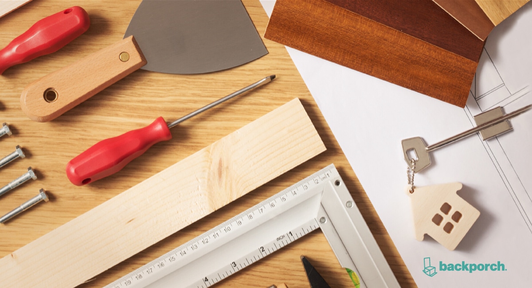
Prompt: What length does the wooden tool handle @ [80, 81] have? Round it. Reply in plain English.
Response: Best guess, 4 in.

Prompt: Camera-to-wooden tool handle @ [80, 81] range? Round it. Reply in plain English.
Response: Close to 15 in.

Prompt: Is the width of the house shaped wooden keychain @ [441, 213] above 0.9 in? Reply YES or NO.
Response: YES

Prompt: Would the wooden tool handle @ [80, 81] make it through a 2 in-wide passage? Reply YES or NO.
Response: YES

Prompt: Give me the depth of the house shaped wooden keychain @ [441, 213]. Round it. Reply in plain English.
Response: Around 15 in.

